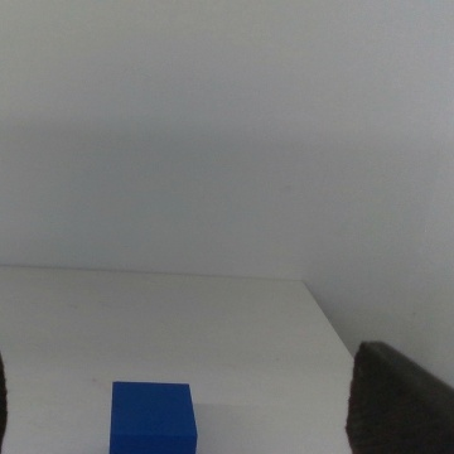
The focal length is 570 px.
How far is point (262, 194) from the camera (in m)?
0.654
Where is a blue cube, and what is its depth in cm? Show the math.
Pixel: (151, 416)
Opposite edges: (111, 417), (194, 417)
Apparent size = 194 - 111 = 83 px
True size ~ 5.0 cm
Depth = focal length * true size / apparent size = 570 * 5.0 / 83 = 34.3 cm
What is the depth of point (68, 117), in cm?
61.9
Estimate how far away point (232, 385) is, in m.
0.464
